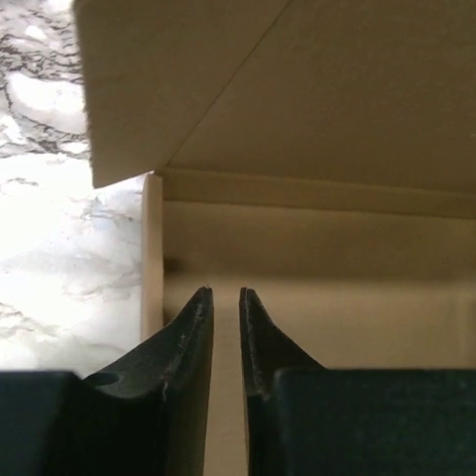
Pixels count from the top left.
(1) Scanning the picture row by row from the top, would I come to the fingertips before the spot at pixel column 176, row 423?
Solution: Yes.
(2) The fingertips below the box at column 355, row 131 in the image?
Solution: Yes.
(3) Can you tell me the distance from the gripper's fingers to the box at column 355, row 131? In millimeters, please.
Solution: Roughly 69mm.
